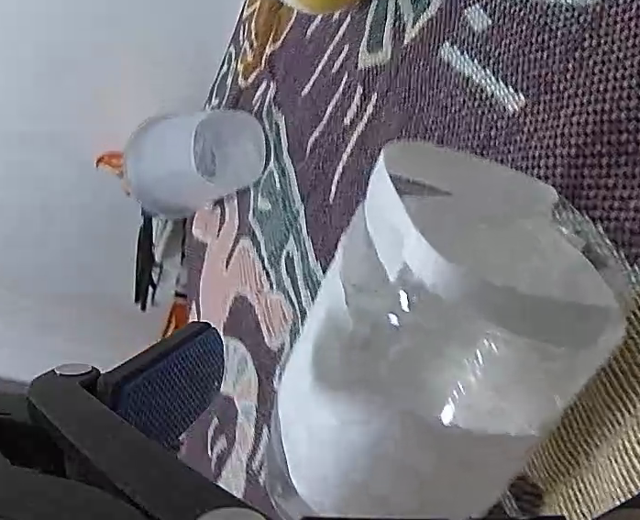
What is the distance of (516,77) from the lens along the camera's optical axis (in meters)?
0.21

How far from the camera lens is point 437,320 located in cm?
12.5

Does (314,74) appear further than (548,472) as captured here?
Yes

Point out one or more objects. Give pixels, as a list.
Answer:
- clear cup (451, 339)

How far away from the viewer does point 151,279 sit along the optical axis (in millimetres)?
2243

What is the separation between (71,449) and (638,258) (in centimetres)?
13.2

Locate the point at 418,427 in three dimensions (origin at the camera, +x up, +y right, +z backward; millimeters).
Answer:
(-32, 18, -125)

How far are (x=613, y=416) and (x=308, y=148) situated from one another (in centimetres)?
25.8

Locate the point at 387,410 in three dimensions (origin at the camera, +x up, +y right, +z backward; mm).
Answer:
(-28, 12, -126)

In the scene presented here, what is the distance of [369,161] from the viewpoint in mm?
304

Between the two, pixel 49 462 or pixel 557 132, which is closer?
pixel 49 462

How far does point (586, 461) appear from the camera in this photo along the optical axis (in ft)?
0.52

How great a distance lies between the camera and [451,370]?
0.405 ft

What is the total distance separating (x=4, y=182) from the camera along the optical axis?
215.2cm

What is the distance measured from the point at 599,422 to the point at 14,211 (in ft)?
7.81

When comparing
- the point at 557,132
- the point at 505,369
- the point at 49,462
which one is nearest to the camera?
the point at 49,462

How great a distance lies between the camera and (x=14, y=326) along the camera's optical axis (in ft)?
8.65
